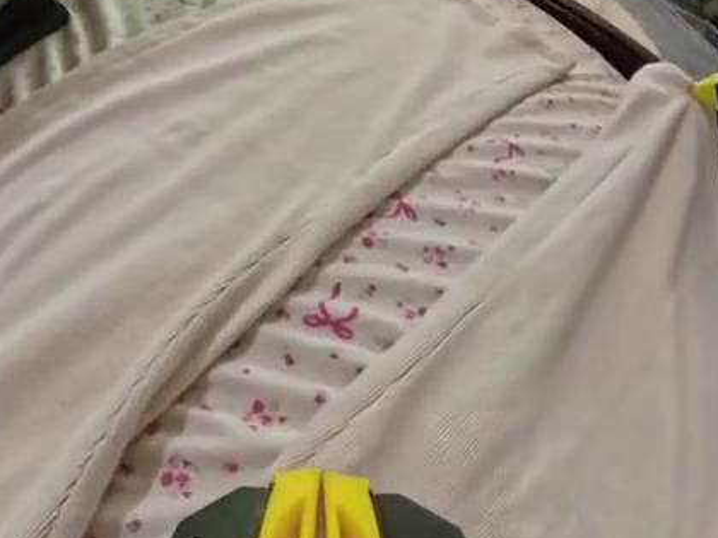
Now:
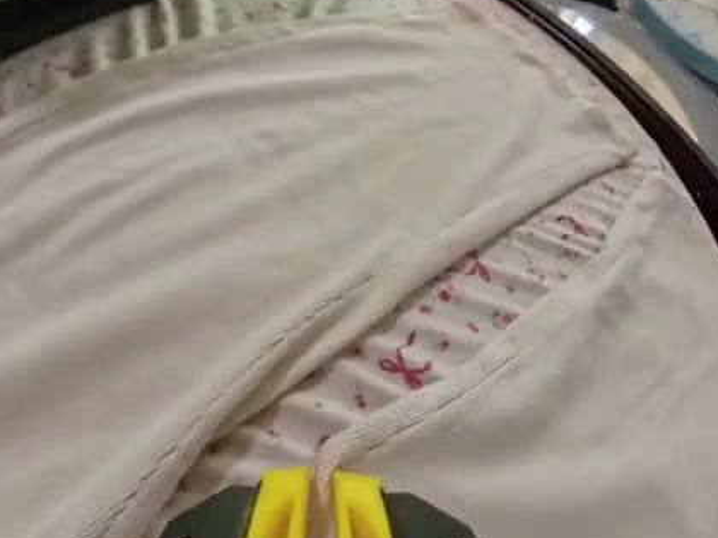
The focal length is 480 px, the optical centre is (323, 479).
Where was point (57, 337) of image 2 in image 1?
[4, 354]
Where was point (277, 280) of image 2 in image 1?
[194, 261]
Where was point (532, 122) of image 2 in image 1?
[451, 54]
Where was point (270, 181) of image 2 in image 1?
[181, 170]
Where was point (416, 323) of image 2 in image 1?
[340, 274]
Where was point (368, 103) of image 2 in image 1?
[275, 73]
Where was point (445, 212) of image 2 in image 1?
[360, 160]
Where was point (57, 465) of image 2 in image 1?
[15, 468]
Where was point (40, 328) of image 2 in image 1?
out of view
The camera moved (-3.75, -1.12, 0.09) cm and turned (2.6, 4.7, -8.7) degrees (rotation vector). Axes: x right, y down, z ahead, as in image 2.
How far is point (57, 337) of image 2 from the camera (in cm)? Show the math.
Same point in image 1: (4, 354)
Lens distortion: too large to triangulate
Depth ≈ 16.4 cm
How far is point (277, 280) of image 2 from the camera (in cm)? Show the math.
Same point in image 1: (194, 261)
Lens distortion: too large to triangulate
Depth ≈ 18.7 cm
